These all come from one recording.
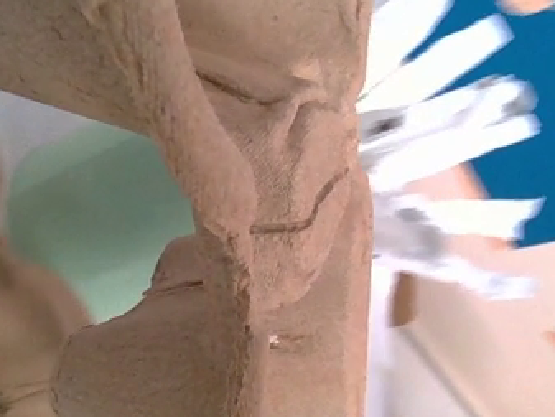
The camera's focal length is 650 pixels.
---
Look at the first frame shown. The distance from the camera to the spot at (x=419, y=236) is 26.9 cm.
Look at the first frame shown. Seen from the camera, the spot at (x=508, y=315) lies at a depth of 64.9 cm.
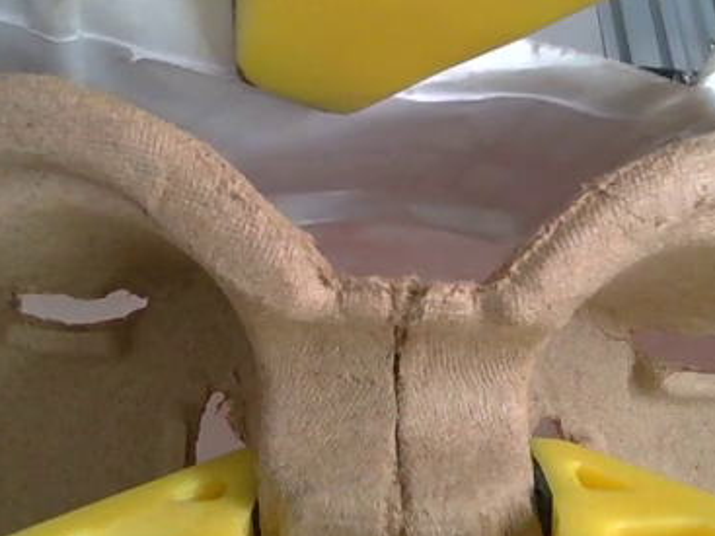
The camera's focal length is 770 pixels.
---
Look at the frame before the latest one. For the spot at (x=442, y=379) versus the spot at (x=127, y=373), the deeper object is the spot at (x=442, y=379).
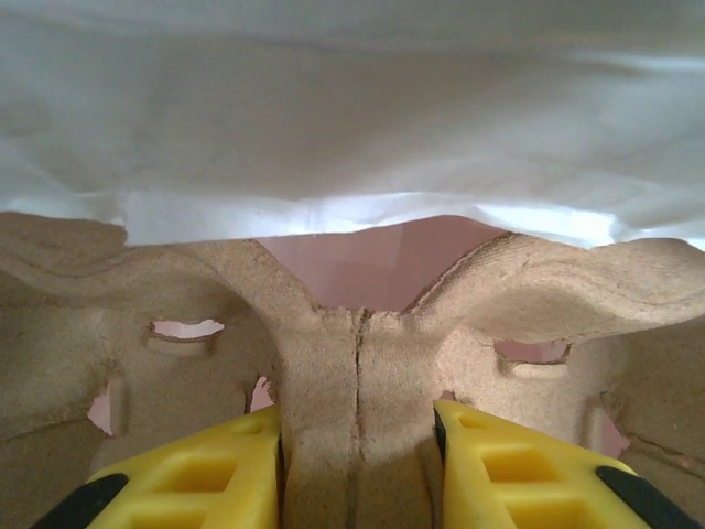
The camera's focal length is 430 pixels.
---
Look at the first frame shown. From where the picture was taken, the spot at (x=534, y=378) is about 72.2 cm away.
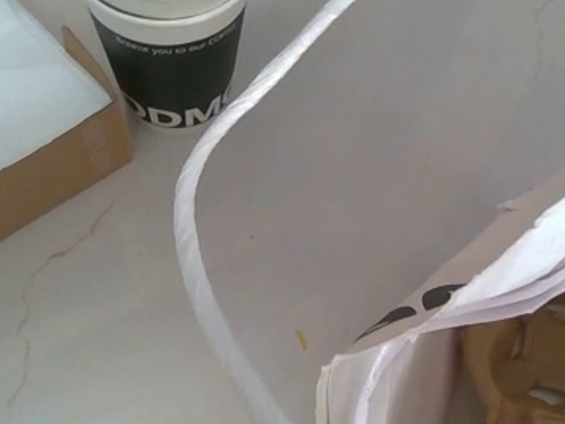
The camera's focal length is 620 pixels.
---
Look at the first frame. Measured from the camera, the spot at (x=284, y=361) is 10.3 cm away.
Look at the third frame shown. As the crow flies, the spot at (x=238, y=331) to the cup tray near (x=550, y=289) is 7.5 cm.
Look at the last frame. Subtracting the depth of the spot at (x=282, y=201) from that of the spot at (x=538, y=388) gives -7.2 cm.
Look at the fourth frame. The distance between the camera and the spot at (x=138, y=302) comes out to 34.1 cm.
